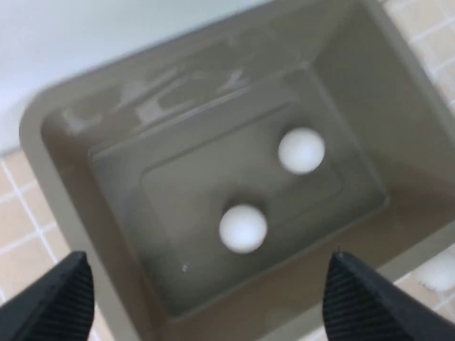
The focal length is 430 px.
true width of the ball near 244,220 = 4 cm
